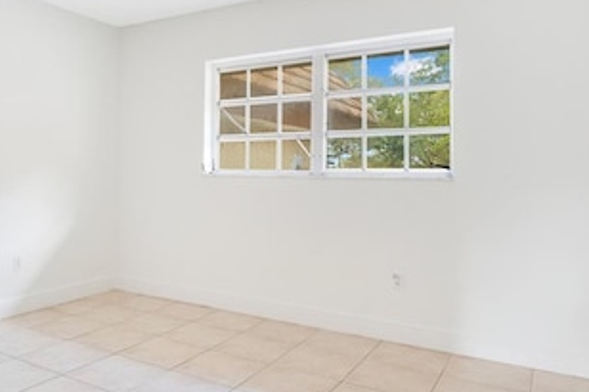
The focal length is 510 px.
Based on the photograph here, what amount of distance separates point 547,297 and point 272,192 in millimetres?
1948

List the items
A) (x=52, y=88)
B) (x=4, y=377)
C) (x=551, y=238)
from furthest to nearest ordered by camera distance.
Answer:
(x=52, y=88) → (x=551, y=238) → (x=4, y=377)

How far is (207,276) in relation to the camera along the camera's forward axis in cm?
453

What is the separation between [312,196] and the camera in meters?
4.11

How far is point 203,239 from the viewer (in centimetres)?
454

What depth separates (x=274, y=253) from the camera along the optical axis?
4259 millimetres

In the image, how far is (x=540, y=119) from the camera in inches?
137

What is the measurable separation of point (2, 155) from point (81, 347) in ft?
5.49

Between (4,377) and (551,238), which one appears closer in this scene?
(4,377)

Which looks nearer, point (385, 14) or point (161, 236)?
point (385, 14)

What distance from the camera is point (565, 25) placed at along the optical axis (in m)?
3.42

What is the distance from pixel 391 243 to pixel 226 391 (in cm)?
164

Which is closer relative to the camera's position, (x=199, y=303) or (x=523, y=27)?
(x=523, y=27)

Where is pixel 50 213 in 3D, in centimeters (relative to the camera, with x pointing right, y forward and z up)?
(-217, 417, -16)

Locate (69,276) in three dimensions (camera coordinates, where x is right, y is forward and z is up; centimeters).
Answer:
(-209, 441, -75)

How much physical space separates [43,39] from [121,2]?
2.48 feet

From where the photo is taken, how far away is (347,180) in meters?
3.98

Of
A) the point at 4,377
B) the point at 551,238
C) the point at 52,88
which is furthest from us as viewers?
the point at 52,88

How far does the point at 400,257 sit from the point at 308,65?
5.49 ft

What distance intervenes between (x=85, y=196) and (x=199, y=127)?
128cm

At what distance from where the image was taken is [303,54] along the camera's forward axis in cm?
422

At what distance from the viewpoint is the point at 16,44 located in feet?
12.3

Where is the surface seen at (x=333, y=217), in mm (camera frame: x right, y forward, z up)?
(250, 4041, -150)
